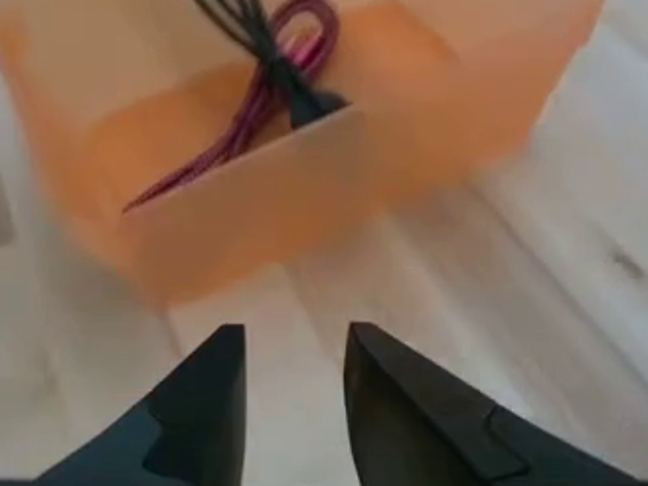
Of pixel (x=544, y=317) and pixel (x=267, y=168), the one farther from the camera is pixel (x=544, y=317).
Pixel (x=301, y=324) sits 22.1 centimeters from the camera.
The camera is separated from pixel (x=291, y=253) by 23.7 centimeters.
